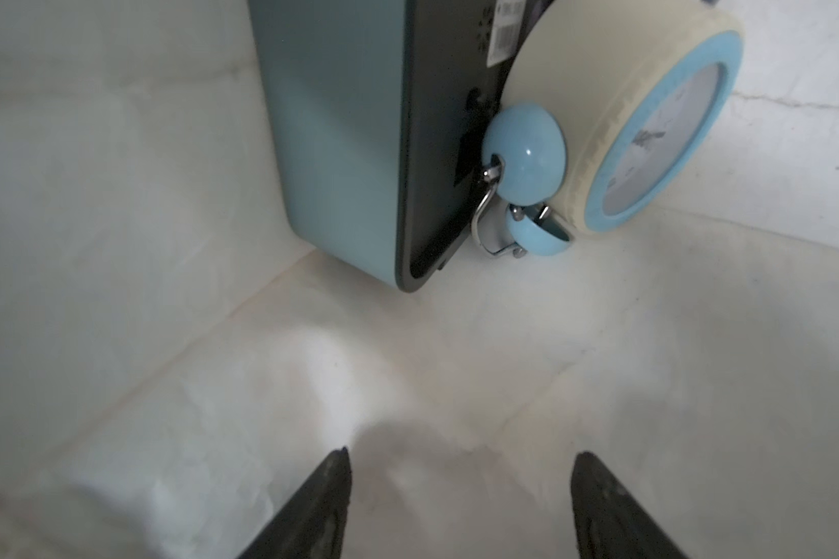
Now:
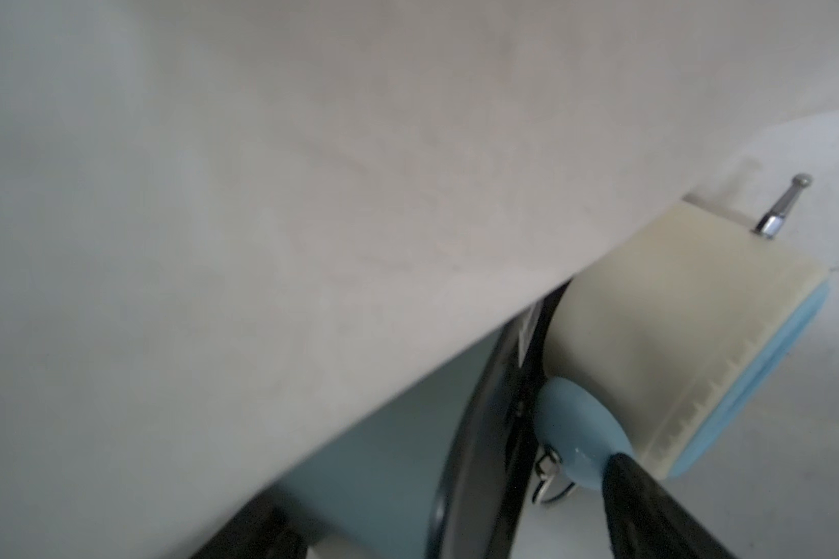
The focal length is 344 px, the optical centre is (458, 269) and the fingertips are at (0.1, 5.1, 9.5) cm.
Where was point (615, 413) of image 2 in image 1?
[560, 118]
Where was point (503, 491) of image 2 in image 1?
[454, 209]
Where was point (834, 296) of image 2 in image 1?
[743, 120]
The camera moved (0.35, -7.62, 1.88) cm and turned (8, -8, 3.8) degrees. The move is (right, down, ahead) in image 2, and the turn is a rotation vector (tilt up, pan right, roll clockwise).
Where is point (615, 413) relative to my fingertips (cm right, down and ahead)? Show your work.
In image 1: (560, 118)
Lens distortion: small, but non-square pixels can throw off triangulation
Estimated depth ≈ 10.1 cm
Right of the camera ≈ 4.6 cm
Down from the camera ≈ 3.9 cm
From the fingertips = (right, down, depth) - fingertips = (4.6, 3.9, 10.1) - (0.1, 5.1, 9.5) = (4.5, -1.2, 0.6) cm
Between the fingers? maybe
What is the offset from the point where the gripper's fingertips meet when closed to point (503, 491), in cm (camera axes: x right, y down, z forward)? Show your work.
In image 1: (454, 209)
Lens distortion: small, but non-square pixels can throw off triangulation
Estimated depth ≈ 10.9 cm
Right of the camera ≈ 1.4 cm
Down from the camera ≈ 6.5 cm
From the fingertips = (right, down, depth) - fingertips = (1.4, 6.5, 10.9) - (0.1, 5.1, 9.5) = (1.3, 1.4, 1.4) cm
Between the fingers? no
